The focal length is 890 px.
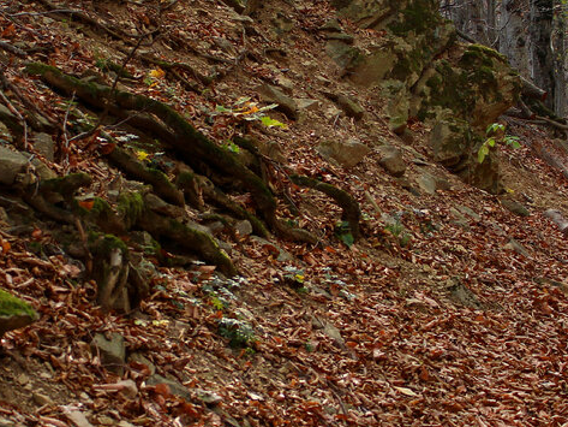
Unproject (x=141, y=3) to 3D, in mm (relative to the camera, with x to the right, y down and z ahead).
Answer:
(-1366, -2006, 8375)

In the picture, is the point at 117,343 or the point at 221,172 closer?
the point at 117,343

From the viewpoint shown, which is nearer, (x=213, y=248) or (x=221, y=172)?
(x=213, y=248)

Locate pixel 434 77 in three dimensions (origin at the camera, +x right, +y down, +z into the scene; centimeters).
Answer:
(180, -163, 1066)

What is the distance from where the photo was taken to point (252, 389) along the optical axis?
454 cm

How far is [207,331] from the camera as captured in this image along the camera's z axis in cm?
475

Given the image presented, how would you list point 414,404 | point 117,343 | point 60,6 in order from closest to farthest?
point 117,343 → point 414,404 → point 60,6

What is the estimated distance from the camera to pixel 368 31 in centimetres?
1049

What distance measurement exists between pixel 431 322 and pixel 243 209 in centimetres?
156

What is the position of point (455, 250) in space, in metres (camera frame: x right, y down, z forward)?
(1.52, 0.33, 7.92)

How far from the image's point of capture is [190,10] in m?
8.76

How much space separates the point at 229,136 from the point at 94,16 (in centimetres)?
177

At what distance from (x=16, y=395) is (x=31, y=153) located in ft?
6.20

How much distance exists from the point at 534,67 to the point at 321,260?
14.4 metres

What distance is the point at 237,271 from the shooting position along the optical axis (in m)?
5.62

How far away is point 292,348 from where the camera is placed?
5.09m

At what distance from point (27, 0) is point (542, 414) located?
5173mm

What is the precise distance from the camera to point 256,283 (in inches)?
221

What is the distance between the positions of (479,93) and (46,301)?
25.8 feet

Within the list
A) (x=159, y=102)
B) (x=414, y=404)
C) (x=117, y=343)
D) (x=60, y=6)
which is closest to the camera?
(x=117, y=343)

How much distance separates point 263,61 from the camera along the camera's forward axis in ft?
29.1

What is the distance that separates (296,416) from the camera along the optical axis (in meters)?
4.50

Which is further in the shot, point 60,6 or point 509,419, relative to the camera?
point 60,6
